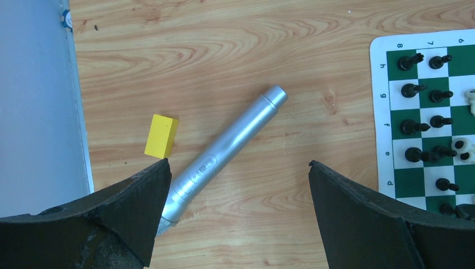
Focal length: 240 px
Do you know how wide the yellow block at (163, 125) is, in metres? My estimate is 0.029 metres.
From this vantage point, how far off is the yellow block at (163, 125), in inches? Approximately 11.4 inches.
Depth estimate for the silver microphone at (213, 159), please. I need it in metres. It's about 0.281 metres away.
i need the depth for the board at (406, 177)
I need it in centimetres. 30.3 centimetres from the camera.
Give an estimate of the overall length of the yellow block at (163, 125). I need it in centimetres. 4.9 centimetres.
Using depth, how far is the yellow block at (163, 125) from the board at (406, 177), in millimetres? Estimated: 308 millimetres.
